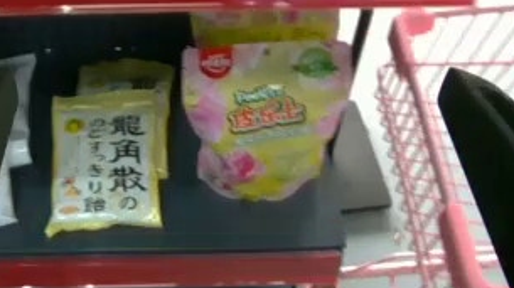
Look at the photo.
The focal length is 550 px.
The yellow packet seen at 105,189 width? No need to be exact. 12 cm
